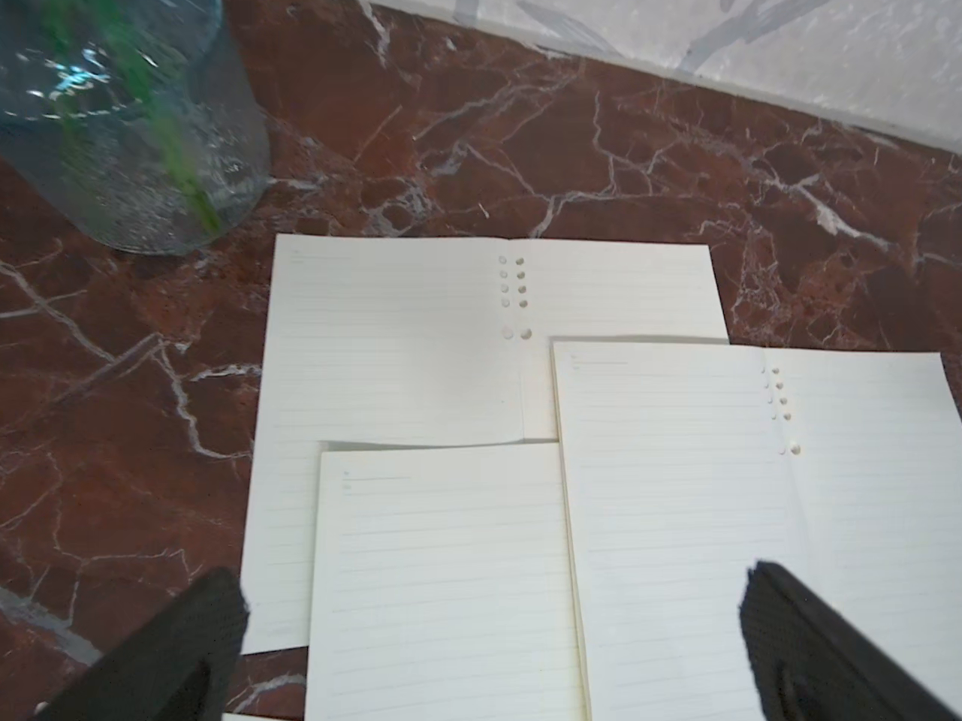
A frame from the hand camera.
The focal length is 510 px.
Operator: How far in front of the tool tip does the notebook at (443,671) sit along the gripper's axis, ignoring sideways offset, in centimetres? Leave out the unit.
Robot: 8
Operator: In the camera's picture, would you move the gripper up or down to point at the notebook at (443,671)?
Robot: down
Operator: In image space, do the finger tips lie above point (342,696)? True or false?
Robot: true
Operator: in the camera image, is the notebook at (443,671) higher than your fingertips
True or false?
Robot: false
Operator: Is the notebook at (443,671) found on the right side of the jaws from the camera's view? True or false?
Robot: false
